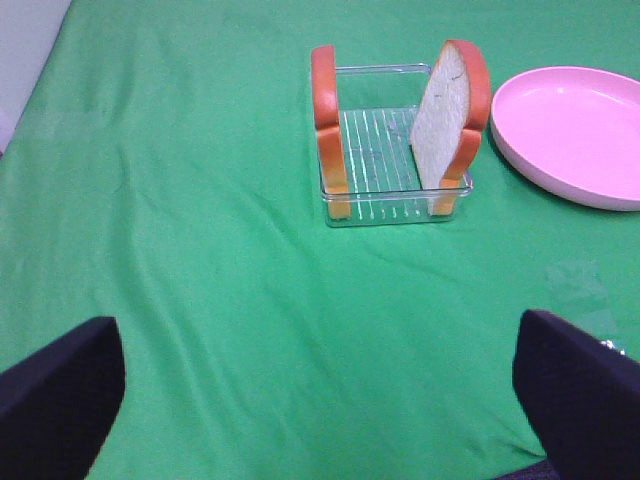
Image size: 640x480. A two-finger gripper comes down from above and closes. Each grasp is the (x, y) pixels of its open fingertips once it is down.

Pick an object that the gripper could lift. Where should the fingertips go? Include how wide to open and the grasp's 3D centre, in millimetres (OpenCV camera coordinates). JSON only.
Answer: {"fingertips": [[419, 83], [494, 75]], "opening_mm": 67, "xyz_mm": [120, -120, 429]}

